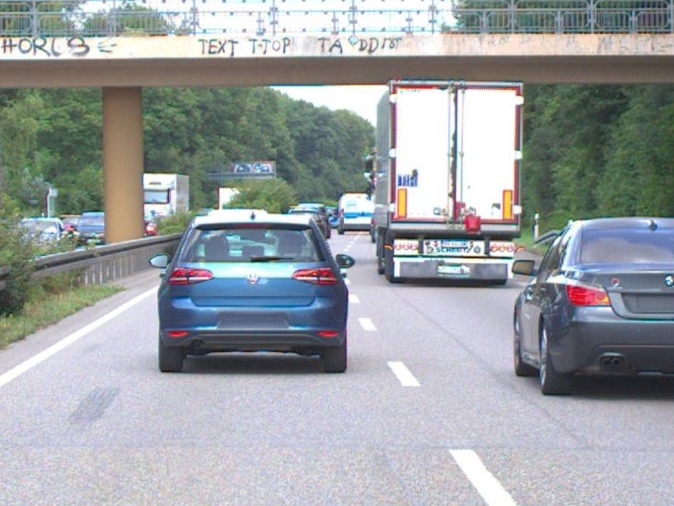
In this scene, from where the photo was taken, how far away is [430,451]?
63.3 feet

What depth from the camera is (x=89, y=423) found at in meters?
21.8

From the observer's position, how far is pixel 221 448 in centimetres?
1968

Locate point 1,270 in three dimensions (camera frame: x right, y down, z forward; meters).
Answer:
(-3.62, 0.20, 33.58)

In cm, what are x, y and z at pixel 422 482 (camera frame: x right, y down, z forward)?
(48, 128, 1751)

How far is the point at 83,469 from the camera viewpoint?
18.1m

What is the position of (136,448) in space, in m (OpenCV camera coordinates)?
(-1.26, 1.22, 19.61)

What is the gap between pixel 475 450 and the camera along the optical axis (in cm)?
1973

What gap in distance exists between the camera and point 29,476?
1755 centimetres

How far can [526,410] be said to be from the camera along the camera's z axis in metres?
23.7

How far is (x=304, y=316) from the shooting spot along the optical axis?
88.1 ft

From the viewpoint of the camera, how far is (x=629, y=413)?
77.0 ft
